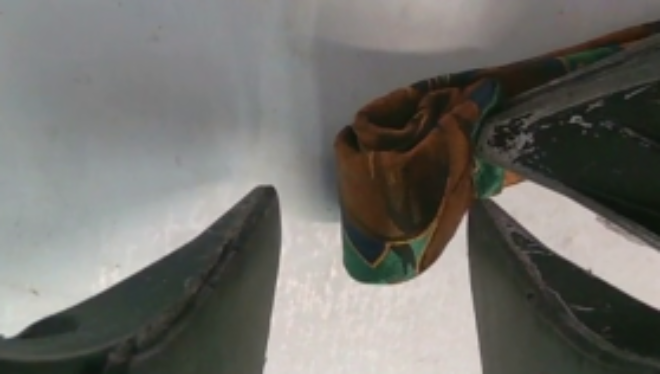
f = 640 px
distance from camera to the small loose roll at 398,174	15.0cm.
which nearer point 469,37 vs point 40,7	Point 40,7.
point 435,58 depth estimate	17.8cm.
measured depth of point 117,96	14.4cm.
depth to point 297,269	18.1cm.
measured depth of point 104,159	14.8cm.
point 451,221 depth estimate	16.0cm.
